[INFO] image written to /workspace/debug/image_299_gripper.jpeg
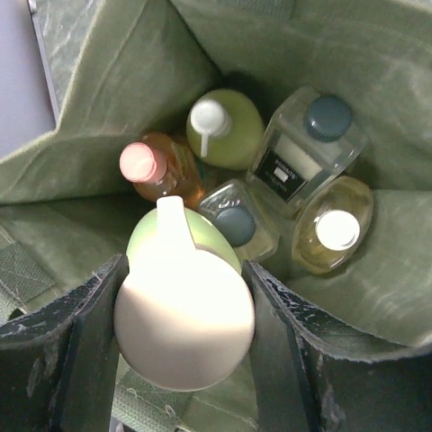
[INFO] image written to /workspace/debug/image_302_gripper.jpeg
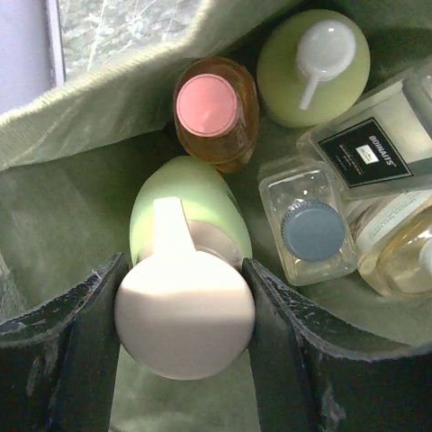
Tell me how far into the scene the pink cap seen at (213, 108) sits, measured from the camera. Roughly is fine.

17 centimeters

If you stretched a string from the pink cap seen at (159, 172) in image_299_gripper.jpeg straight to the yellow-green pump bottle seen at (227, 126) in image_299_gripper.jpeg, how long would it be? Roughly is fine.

7 centimeters

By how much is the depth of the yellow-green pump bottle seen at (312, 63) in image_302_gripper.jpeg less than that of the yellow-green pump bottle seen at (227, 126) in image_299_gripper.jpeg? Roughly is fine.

12 centimeters

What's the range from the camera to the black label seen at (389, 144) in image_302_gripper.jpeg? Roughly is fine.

24 centimeters

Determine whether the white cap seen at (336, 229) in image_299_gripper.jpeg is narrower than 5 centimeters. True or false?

true

